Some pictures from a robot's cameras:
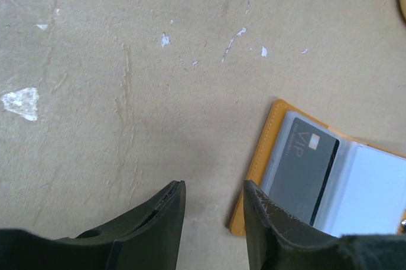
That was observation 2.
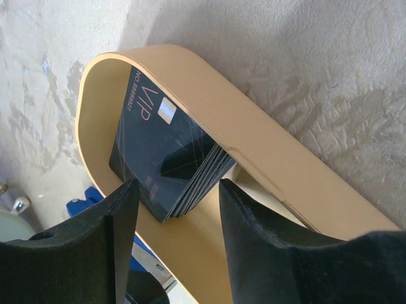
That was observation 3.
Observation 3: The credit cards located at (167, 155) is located 0.8 inches from the end effector's fingertips.
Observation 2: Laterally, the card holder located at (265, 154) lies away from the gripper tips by 1.4 inches right.
